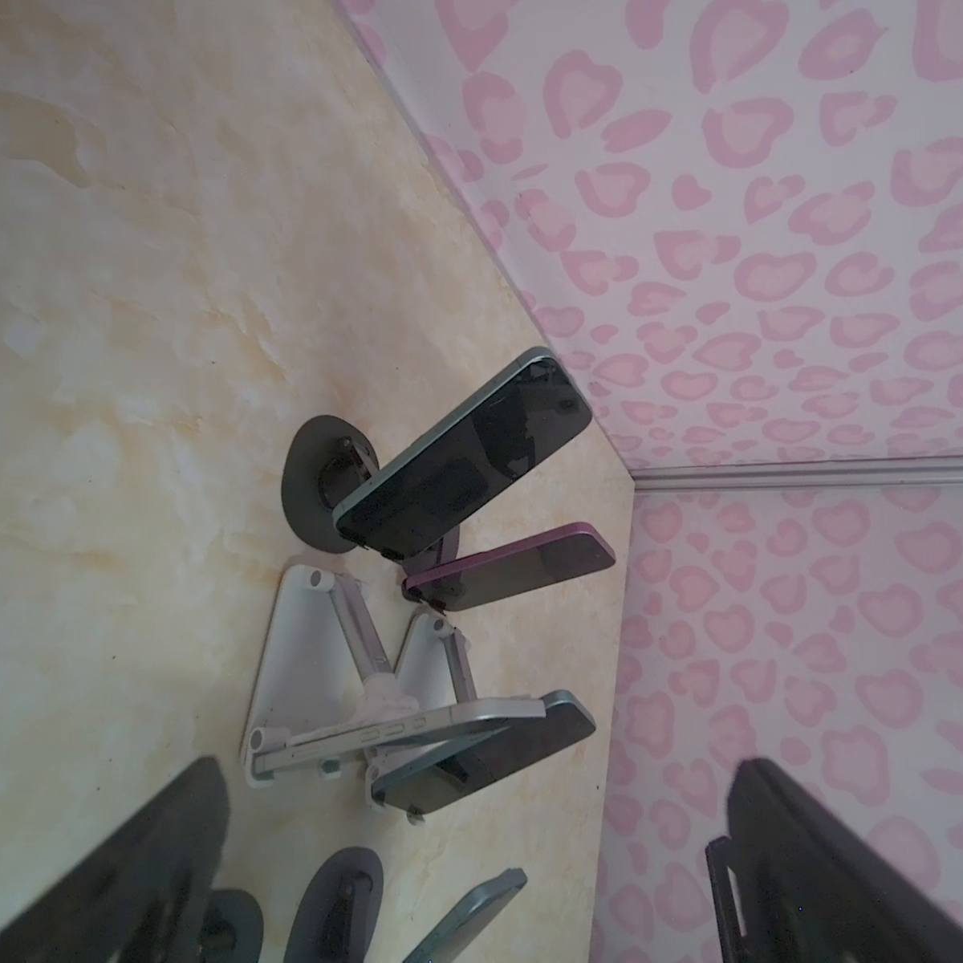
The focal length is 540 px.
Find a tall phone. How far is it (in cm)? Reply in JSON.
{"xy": [526, 412], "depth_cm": 27.9}
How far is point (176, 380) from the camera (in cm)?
27.3
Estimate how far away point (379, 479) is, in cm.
28.1
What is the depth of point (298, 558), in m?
0.332
